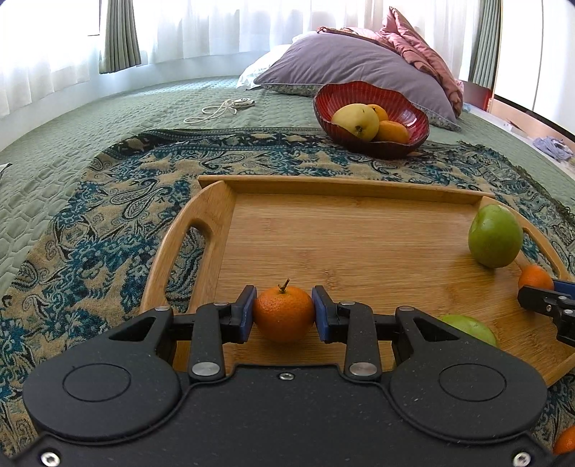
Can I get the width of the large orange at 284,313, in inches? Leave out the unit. 1.2
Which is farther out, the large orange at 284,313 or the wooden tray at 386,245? wooden tray
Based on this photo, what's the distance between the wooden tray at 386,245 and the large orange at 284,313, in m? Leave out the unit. 0.133
